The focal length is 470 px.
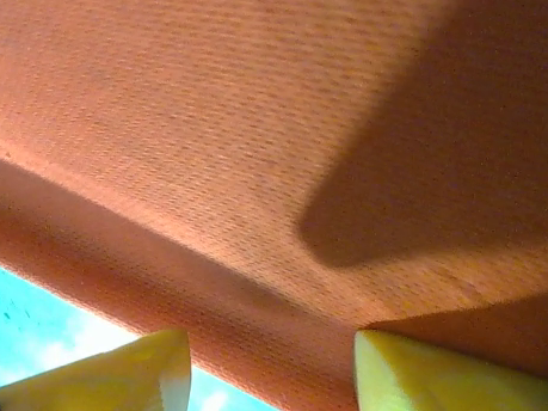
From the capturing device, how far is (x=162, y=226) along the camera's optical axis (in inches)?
4.16

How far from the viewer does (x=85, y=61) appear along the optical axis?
0.093 meters

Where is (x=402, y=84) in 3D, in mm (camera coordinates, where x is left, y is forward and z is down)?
(-18, 66, -17)

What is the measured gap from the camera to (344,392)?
9.9cm

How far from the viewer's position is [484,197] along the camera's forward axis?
0.222 ft

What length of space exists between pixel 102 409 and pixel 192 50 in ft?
0.188

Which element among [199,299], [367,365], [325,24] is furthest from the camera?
[199,299]

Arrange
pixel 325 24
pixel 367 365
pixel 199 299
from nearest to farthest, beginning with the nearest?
pixel 325 24 → pixel 367 365 → pixel 199 299

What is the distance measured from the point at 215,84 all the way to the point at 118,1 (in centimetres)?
2.4

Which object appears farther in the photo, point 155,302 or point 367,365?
point 155,302

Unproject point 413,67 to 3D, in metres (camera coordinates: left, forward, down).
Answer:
(-0.019, 0.064, -0.019)

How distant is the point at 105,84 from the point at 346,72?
5.1 cm

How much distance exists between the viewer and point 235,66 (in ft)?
0.253

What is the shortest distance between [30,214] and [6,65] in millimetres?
42

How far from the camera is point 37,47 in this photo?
9.8 centimetres

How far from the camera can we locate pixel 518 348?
0.250ft

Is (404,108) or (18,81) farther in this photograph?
(18,81)

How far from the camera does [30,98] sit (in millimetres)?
107

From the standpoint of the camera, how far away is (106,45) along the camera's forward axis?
3.49 inches

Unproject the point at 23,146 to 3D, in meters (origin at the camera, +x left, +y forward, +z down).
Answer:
(0.064, 0.118, -0.015)

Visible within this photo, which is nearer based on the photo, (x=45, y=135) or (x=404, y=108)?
(x=404, y=108)

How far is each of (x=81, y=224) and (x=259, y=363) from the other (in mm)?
58

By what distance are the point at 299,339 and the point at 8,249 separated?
0.086 m
